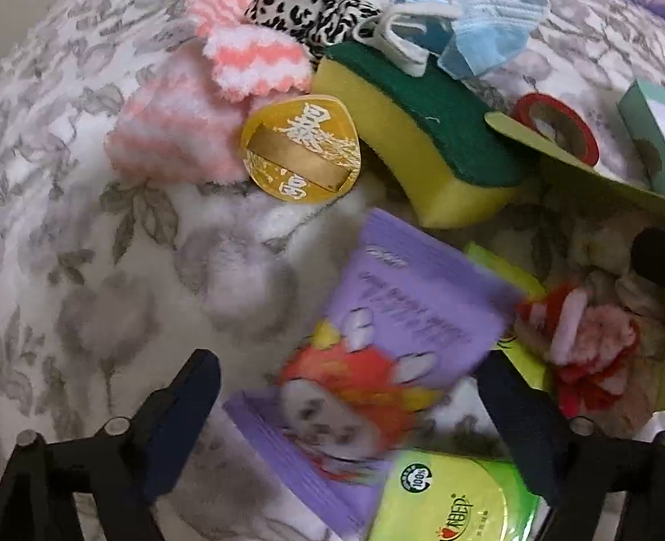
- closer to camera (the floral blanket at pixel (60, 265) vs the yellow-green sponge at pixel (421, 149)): The yellow-green sponge.
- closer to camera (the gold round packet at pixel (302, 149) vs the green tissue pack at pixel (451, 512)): The green tissue pack.
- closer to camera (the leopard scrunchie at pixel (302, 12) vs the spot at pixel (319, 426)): The spot at pixel (319, 426).
